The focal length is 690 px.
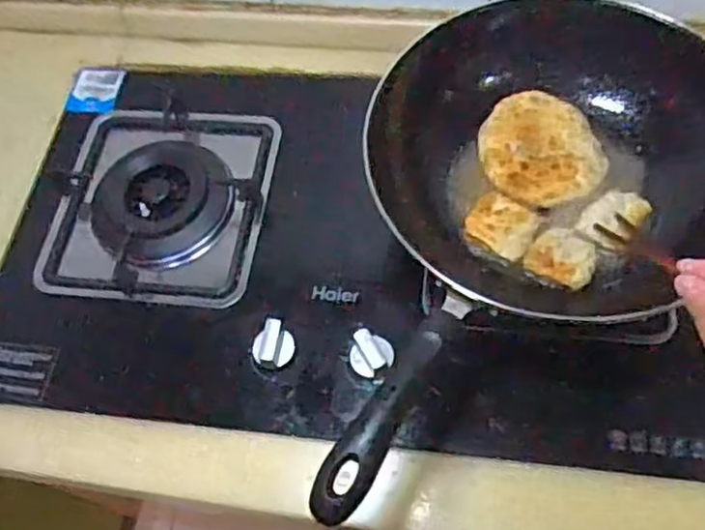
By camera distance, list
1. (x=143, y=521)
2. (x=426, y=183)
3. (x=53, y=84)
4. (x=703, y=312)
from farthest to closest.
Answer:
(x=143, y=521)
(x=53, y=84)
(x=426, y=183)
(x=703, y=312)

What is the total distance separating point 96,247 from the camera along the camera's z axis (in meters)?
0.72

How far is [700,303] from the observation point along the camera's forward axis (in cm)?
40.8

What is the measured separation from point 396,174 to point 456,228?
7.2cm

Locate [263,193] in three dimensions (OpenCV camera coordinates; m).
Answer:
(-0.094, -0.075, 0.730)

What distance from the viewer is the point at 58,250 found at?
72.8 centimetres

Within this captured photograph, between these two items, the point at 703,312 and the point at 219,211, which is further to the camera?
the point at 219,211

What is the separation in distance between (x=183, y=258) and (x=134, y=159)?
14.1cm

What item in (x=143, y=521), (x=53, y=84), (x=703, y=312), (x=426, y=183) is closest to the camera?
(x=703, y=312)

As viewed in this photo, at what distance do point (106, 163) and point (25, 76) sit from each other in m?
0.21

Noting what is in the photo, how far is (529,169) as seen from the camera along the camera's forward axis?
2.101ft

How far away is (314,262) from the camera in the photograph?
68.9 centimetres

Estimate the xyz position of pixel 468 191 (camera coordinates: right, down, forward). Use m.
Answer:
(0.107, -0.068, 0.634)

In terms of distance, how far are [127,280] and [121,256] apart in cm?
3.0

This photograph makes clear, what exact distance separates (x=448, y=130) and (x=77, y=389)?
424mm

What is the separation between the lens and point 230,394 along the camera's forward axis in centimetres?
63.9

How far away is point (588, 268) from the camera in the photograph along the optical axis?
58.8 centimetres

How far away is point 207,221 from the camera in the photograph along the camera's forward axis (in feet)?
2.37

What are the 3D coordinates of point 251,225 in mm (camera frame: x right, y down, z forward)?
(-104, -40, 717)

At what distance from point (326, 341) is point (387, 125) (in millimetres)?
205

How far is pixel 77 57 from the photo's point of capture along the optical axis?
865 millimetres

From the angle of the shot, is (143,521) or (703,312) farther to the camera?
(143,521)
